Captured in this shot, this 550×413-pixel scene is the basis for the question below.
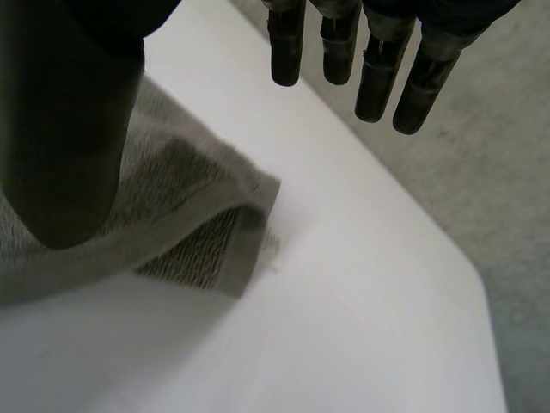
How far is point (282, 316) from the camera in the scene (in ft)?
0.761

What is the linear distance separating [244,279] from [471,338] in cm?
34.1

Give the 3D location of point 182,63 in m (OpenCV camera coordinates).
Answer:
(-0.094, -0.148, 0.355)

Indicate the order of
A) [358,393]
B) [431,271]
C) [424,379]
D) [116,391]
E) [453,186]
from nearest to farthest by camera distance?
[116,391], [358,393], [424,379], [431,271], [453,186]

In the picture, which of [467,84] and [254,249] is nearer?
[254,249]

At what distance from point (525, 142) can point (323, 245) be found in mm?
402

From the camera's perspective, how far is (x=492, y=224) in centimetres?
56.2

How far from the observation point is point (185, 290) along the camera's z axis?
0.650 feet

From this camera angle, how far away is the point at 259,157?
0.342m

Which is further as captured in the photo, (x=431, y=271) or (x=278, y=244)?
(x=431, y=271)

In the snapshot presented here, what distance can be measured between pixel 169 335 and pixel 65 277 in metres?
0.058

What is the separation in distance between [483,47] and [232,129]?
40.1cm

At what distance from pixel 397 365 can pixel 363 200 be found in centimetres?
21.3

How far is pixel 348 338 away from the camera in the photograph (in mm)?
261

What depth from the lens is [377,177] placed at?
0.539 metres

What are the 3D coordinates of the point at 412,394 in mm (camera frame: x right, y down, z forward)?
(114, 154, 272)

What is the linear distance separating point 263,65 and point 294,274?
0.364m

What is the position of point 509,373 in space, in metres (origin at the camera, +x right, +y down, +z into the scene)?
(0.457, 0.328, 0.647)

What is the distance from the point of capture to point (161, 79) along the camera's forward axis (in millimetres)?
310

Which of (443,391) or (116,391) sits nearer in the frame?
(116,391)

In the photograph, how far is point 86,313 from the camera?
15.7 centimetres

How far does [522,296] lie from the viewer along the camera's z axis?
0.583 meters

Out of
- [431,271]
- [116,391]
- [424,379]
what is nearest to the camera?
[116,391]
